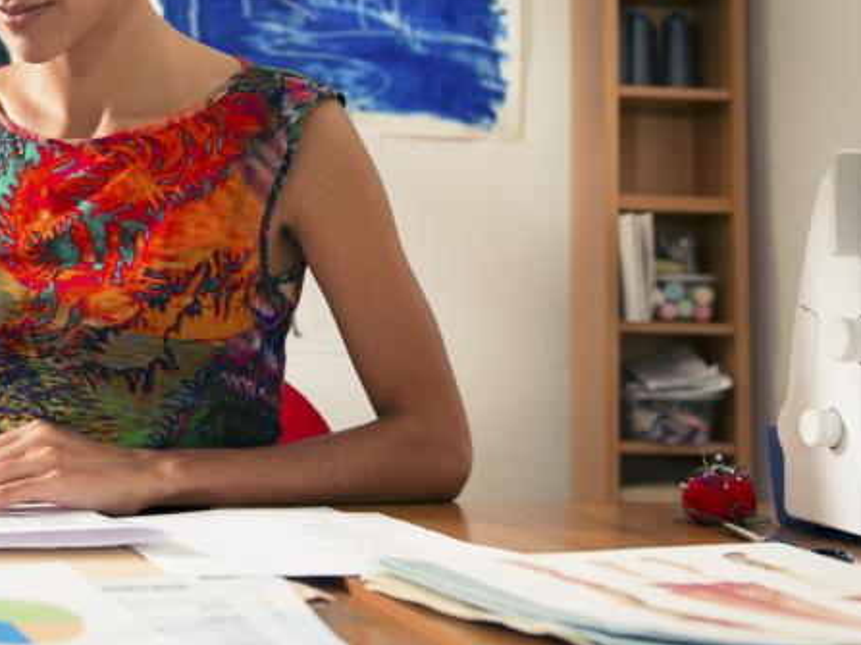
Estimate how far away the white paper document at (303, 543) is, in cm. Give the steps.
Edge pixels: (138, 552), (514, 552)
Actual size ≈ 23.2 cm
Size in pixels = 514 − 138 = 376 px
Focal length ≈ 1520 px
Depth = focal length × actual size ÷ size in pixels = 1520 × 23.2 ÷ 376 = 93.8 cm
